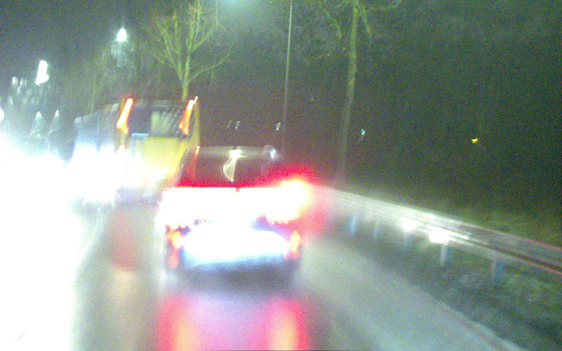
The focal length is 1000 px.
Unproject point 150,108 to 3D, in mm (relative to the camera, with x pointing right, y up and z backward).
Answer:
(-3895, 1889, -30258)

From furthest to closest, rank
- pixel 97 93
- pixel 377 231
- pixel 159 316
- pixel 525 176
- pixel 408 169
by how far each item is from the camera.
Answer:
pixel 97 93 → pixel 408 169 → pixel 525 176 → pixel 377 231 → pixel 159 316

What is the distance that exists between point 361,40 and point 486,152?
17817mm

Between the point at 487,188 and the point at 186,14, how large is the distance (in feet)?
59.3

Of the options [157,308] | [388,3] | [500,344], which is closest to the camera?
[500,344]

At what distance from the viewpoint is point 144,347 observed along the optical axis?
26.6ft

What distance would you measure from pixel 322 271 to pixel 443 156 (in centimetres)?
3729

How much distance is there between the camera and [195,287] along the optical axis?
11.2 meters

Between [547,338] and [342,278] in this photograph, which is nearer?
[547,338]

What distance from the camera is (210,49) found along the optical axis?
47091mm

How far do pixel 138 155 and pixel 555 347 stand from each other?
23363 mm

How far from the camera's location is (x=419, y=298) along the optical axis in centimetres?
1066

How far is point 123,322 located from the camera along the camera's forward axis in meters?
9.16

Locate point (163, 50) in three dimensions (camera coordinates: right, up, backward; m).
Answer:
(-5.23, 5.44, -45.15)

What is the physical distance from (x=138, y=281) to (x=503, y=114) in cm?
3833

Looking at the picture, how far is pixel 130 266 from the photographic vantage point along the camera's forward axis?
11214mm

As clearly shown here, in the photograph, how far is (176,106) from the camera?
3055cm

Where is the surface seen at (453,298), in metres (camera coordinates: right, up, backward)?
(1.78, -1.28, -10.22)

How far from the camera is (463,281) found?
36.6ft

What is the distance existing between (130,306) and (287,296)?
1971 mm

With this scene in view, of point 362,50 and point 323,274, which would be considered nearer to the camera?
point 323,274

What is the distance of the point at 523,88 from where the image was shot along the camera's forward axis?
46.8 m

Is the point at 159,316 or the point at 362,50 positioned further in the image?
the point at 362,50
